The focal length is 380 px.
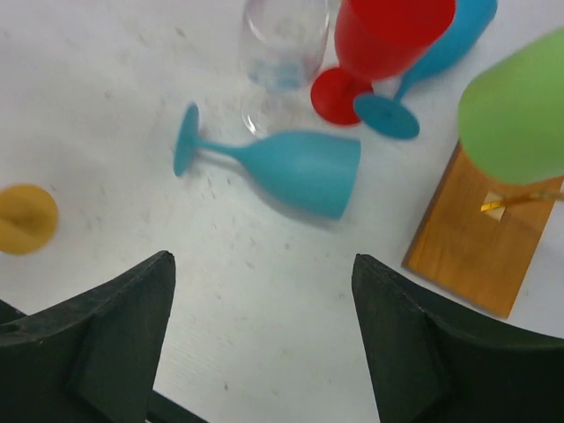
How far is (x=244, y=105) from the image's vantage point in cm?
43.2

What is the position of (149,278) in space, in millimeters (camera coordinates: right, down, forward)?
(-40, 20, 115)

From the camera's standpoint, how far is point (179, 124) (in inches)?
16.57

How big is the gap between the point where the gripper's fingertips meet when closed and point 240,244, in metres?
0.263

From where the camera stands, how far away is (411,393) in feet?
0.296

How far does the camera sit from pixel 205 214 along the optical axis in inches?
16.14

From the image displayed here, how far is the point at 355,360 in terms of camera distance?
0.403 m

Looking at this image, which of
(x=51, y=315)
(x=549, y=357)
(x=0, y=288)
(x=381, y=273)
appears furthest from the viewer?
(x=0, y=288)

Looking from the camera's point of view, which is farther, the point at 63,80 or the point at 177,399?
the point at 63,80

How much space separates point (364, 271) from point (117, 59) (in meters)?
0.412

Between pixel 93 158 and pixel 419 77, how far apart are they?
1.193ft

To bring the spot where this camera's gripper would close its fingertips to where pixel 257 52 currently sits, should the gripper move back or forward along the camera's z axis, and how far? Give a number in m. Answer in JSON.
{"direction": "forward", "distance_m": 0.121}

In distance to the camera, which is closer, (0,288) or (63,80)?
(0,288)

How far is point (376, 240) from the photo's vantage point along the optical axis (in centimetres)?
42.4

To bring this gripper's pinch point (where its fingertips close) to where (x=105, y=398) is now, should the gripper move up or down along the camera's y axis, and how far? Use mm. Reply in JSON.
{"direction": "down", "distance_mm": 25}

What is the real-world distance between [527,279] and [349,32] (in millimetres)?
340

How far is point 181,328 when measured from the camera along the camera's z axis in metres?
0.391

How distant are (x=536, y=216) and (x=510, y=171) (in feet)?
0.754

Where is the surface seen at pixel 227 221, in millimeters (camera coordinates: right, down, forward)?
(-59, 11, 411)

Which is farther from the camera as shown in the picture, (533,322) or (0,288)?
(533,322)

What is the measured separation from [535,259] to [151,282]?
1.507 feet

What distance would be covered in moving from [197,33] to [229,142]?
137 millimetres

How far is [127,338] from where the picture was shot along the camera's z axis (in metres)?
0.098

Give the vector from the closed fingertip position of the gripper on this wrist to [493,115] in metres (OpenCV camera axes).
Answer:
(0.135, -0.076, 0.082)

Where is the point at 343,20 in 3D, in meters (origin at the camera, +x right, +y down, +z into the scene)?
(0.047, -0.147, 0.294)

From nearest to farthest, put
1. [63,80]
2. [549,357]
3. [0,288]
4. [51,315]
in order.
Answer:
1. [549,357]
2. [51,315]
3. [0,288]
4. [63,80]

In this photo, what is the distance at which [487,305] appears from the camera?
1.328ft
